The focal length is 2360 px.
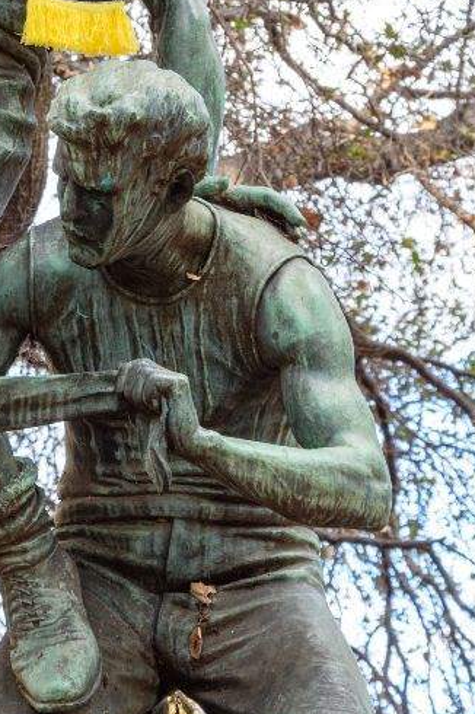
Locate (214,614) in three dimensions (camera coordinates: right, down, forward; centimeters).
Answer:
(-4, 43, 397)

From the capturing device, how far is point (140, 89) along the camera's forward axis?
3.65 metres

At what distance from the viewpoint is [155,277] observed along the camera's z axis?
13.0 ft

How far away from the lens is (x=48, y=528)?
3.85 metres

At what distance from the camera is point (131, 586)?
4.02 m

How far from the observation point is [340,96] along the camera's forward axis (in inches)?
372

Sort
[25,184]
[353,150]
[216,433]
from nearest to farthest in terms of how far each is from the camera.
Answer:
[216,433], [25,184], [353,150]

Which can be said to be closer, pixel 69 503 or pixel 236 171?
pixel 69 503

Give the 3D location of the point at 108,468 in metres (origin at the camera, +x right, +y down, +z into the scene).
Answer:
(-0.22, 0.19, 4.08)

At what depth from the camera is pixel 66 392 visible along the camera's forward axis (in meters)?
3.58

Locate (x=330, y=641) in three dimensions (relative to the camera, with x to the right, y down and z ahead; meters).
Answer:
(0.15, 0.47, 3.92)

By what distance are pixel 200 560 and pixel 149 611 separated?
12cm

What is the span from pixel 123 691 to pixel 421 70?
622cm

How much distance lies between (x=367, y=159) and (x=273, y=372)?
5.75 metres

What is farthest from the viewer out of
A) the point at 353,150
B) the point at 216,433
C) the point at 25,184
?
the point at 353,150

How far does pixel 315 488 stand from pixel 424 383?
6809 mm

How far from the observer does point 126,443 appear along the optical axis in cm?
406

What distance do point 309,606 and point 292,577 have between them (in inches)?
2.6

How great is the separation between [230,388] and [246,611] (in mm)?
377

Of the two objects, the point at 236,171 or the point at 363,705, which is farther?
the point at 236,171

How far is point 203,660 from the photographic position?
155 inches

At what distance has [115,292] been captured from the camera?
4.03m
